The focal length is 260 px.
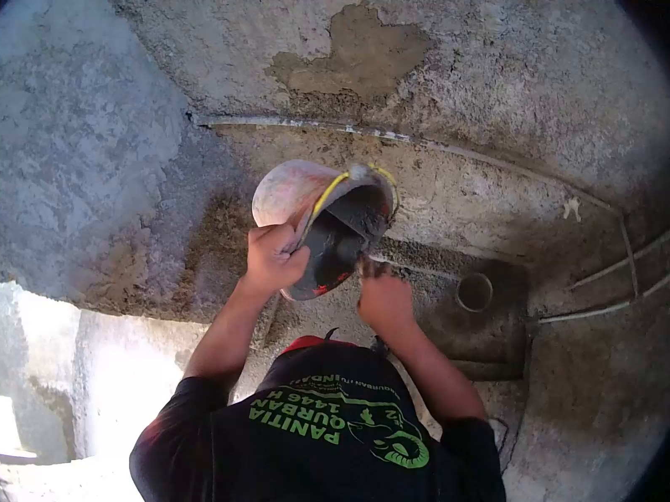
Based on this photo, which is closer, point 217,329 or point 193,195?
point 217,329

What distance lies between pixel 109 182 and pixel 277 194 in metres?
0.549

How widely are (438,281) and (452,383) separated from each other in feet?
4.044

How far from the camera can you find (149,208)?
2.291 feet

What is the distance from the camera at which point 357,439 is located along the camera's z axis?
0.764ft

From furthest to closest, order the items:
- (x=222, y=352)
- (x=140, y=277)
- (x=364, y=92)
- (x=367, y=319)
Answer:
(x=140, y=277)
(x=364, y=92)
(x=367, y=319)
(x=222, y=352)

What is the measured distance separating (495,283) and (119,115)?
1935 mm

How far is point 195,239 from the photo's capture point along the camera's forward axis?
974 mm

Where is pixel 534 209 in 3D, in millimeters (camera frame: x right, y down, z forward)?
(843, -173, 831)

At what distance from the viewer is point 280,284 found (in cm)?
36.9

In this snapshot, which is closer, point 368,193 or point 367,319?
point 367,319

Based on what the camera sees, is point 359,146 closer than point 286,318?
Yes

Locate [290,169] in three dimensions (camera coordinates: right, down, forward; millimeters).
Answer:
(-84, -158, 475)

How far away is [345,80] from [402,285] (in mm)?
549

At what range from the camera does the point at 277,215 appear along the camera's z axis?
445mm

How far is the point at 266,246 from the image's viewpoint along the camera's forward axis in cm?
33.8

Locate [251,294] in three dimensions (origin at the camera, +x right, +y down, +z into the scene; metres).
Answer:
(-0.125, 0.065, 0.369)

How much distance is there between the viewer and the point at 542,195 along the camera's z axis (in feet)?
2.420

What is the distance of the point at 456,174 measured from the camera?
866mm

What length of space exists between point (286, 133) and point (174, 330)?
158.4cm

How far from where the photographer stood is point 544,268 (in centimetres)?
123.4

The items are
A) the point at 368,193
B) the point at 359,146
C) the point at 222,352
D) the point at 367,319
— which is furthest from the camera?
the point at 359,146

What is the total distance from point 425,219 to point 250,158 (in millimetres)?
914
